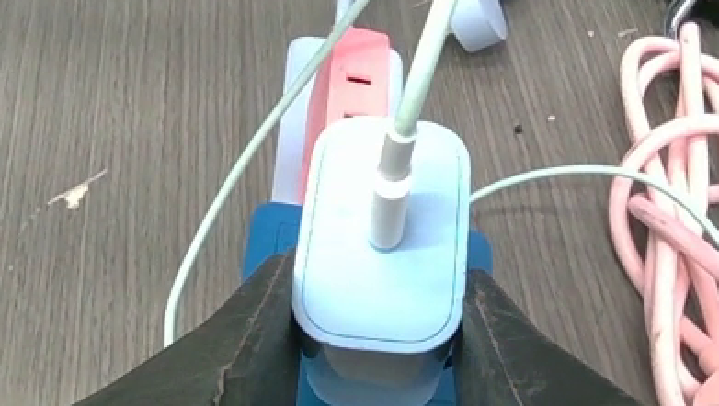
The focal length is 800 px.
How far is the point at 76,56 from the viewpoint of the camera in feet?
1.089

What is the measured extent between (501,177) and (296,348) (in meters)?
0.187

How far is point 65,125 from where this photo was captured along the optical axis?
0.312 metres

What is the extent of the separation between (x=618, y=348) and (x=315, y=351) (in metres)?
0.175

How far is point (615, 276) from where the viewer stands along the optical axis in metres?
0.287

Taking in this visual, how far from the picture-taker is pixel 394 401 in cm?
14.0

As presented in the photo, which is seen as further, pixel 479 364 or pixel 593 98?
pixel 593 98

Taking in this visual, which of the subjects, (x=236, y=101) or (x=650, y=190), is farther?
(x=236, y=101)

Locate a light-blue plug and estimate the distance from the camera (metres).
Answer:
[383, 236], 0.124 metres

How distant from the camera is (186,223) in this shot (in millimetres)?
291

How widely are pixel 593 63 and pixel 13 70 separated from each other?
0.243m

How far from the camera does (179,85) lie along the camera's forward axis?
1.068 ft

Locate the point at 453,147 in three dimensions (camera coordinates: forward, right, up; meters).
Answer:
(0.136, 0.016, 0.010)

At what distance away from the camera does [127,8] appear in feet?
1.141

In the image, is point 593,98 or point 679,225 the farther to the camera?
point 593,98

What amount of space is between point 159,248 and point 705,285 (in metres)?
0.187

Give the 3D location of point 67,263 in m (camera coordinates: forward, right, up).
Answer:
(0.280, -0.101, -0.021)

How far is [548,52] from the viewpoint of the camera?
0.347m
